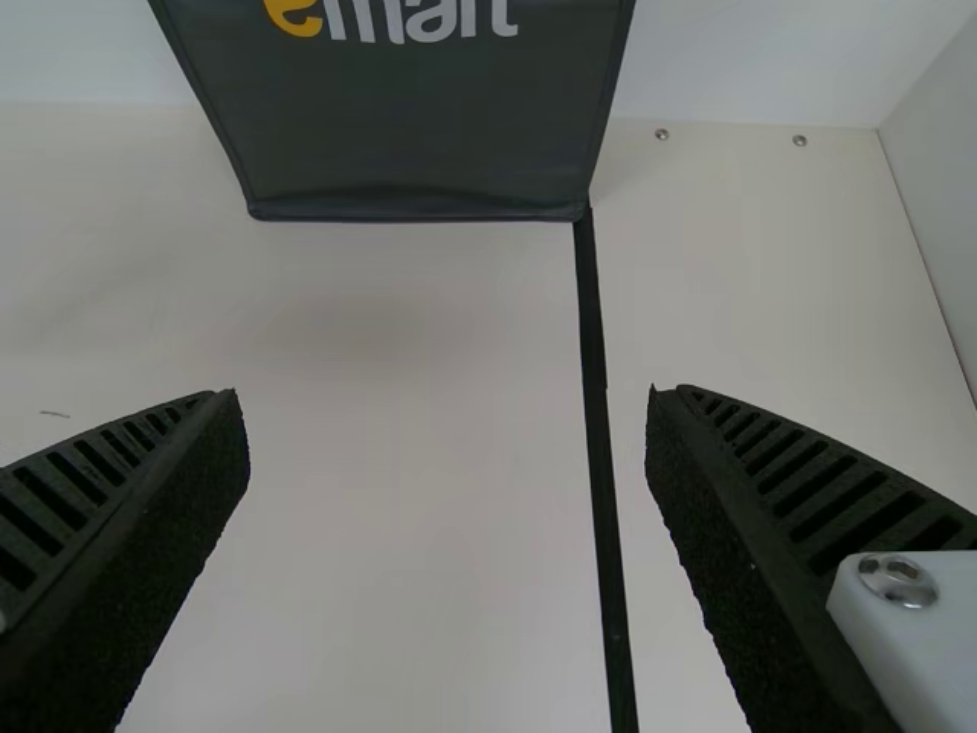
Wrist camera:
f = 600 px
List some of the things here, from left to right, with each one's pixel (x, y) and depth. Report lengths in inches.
- dark gray emart bag: [351, 110], 16.3 in
- black strap: [606, 527], 16.8 in

